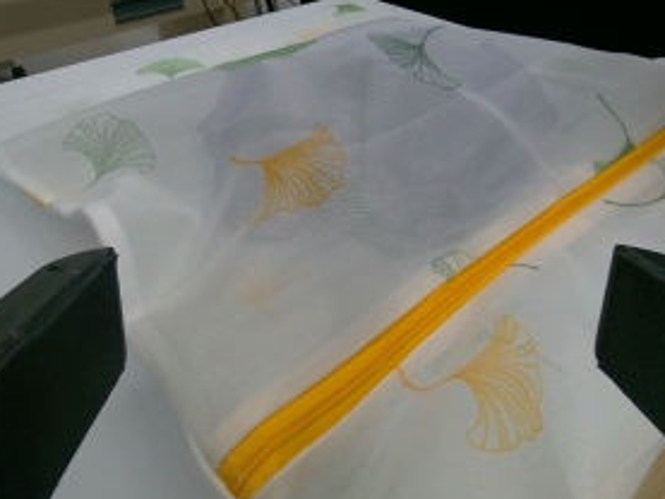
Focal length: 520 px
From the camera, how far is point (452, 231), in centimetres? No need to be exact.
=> 25 cm
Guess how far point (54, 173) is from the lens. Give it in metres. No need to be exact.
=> 0.25 m
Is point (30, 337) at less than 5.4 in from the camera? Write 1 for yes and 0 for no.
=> 1
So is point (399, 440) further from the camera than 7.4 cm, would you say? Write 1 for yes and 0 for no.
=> 1
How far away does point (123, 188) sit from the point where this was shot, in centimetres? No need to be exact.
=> 23 cm
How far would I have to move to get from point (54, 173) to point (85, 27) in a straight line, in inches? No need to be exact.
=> 52 in
